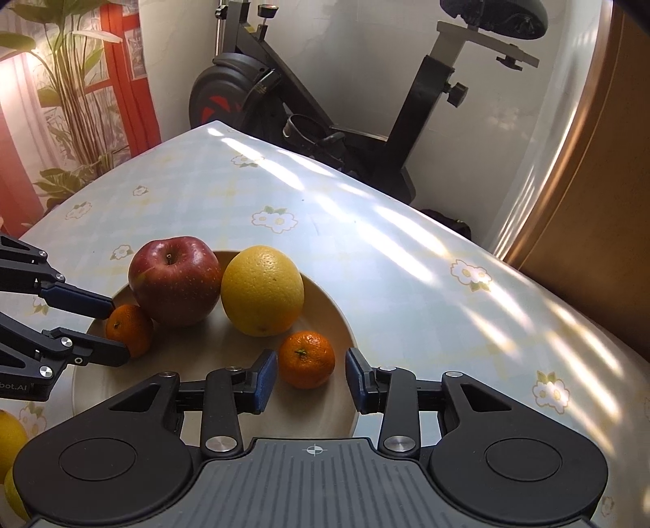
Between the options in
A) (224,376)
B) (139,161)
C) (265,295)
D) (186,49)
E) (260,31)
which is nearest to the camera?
(224,376)

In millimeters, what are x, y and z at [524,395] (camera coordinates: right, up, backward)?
(169, -88, -185)

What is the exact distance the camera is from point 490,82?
23.03 inches

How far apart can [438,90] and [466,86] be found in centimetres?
30.1

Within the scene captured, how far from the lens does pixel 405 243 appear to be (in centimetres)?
28.7

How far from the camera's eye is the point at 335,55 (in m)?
0.793

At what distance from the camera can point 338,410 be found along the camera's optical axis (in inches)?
6.64

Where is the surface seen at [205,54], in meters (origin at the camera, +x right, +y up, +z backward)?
(-0.420, 0.917, -0.897)

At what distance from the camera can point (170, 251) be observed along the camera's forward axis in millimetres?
186

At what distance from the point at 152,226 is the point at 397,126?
1.796ft

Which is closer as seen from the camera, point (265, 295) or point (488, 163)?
point (265, 295)

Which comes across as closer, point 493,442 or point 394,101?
point 493,442

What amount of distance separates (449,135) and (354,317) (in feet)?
2.708

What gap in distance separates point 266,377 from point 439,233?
261 millimetres

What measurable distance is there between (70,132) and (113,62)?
0.197 metres

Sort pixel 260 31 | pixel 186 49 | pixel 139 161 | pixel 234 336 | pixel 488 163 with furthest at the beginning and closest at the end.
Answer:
pixel 186 49 → pixel 488 163 → pixel 260 31 → pixel 139 161 → pixel 234 336

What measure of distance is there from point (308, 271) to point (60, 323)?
0.241 m

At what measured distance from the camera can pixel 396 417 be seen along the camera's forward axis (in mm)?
67

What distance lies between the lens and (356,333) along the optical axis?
0.222 metres

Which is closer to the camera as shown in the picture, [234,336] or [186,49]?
[234,336]

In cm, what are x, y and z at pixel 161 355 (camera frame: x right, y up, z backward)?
(-10.9, -5.2, -19.8)

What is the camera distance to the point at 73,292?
0.511ft

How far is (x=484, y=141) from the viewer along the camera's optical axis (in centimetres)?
71.8
